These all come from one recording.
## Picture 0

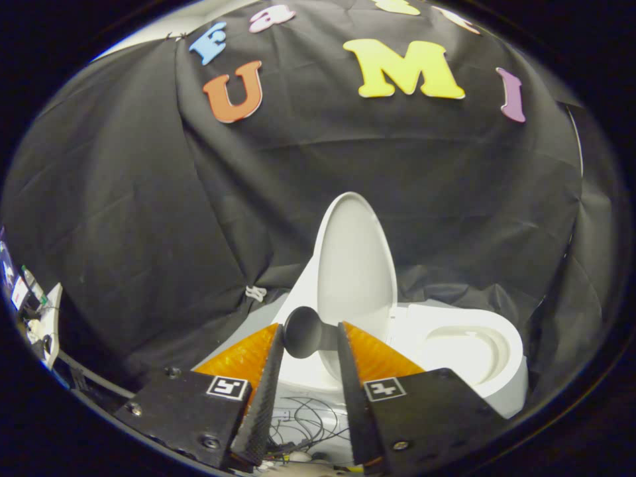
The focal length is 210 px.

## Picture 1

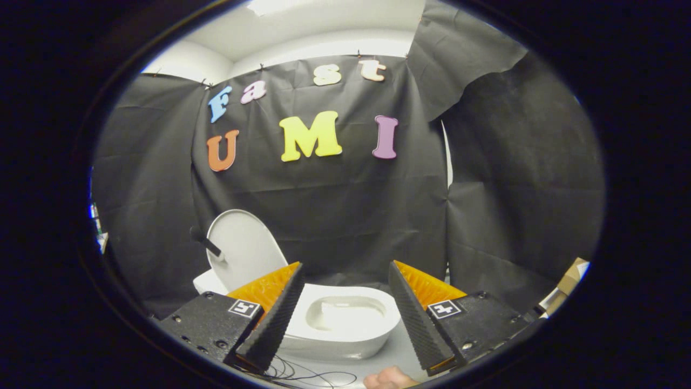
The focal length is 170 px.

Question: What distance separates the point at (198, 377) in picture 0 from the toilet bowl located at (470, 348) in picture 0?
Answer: 25.5 in

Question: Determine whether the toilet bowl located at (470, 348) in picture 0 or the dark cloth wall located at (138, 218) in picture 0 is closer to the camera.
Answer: the toilet bowl

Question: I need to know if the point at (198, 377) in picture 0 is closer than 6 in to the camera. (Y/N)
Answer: Y

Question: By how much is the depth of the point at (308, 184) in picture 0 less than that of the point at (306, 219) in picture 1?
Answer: 6.4 in

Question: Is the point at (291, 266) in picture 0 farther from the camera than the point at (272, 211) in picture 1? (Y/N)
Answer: Y

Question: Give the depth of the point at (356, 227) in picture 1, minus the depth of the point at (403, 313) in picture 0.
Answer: 23.3 in

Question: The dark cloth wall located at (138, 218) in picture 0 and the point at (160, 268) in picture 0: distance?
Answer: 12.2 in

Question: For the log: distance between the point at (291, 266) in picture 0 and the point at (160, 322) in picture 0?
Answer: 34.4 in

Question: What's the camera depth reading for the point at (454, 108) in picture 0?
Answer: 19.8 in

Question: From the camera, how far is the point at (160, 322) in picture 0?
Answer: 32.2 in

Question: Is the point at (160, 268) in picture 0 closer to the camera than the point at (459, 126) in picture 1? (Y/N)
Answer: N

